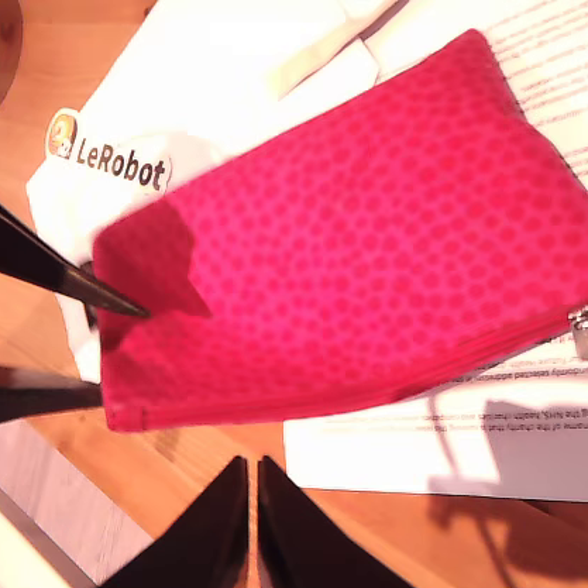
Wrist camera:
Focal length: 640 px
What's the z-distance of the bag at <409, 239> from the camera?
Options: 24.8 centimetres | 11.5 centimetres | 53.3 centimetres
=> 24.8 centimetres
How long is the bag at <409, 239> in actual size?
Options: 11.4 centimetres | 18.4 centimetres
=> 18.4 centimetres
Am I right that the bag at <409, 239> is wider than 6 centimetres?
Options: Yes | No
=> Yes
